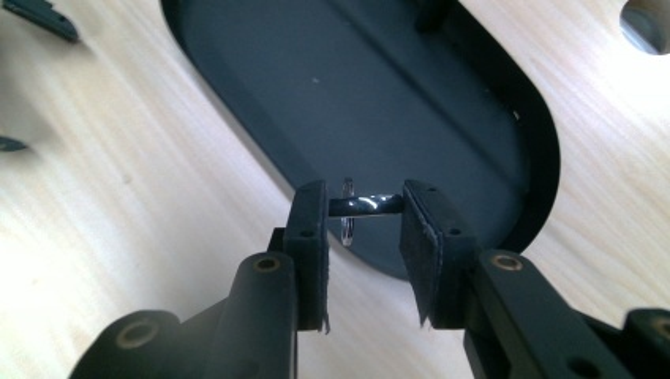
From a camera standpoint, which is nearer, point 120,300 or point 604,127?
point 120,300

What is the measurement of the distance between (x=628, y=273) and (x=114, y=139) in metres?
0.353

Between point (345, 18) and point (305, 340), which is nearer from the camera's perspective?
point (305, 340)

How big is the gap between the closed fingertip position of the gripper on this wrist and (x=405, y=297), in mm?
128

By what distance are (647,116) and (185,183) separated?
12.63 inches

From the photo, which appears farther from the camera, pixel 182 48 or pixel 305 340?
pixel 182 48

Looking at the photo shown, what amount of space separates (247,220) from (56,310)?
0.129 metres

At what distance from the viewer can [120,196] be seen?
0.730 ft

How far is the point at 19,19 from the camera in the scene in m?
0.237

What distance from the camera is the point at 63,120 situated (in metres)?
0.228

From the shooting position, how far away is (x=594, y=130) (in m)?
0.237

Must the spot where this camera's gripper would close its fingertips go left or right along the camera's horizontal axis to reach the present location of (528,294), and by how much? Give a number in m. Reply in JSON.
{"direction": "right", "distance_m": 0.025}

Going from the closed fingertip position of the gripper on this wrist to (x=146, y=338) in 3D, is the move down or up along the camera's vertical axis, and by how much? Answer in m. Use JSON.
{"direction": "down", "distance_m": 0.018}

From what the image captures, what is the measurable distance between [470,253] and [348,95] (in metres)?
0.179

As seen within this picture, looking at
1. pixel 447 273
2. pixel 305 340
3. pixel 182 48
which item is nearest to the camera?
pixel 447 273

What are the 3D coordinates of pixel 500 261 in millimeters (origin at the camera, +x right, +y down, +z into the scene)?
(34, 15, 71)

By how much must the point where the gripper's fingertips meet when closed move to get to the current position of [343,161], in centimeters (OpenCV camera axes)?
(-0.3, -2.5, 11.6)

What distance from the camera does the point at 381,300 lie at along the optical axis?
0.715ft

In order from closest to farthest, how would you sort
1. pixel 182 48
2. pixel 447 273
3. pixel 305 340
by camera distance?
pixel 447 273
pixel 305 340
pixel 182 48

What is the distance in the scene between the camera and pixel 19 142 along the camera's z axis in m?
0.209

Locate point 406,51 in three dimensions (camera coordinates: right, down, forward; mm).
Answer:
(50, -96, 238)

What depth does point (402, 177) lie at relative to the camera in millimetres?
228

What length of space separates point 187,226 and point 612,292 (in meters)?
0.281

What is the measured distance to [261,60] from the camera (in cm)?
23.6

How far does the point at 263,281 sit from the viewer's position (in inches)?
2.58

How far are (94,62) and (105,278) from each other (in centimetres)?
14.7

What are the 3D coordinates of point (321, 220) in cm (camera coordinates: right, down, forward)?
(-0.3, 0.8, 8.3)
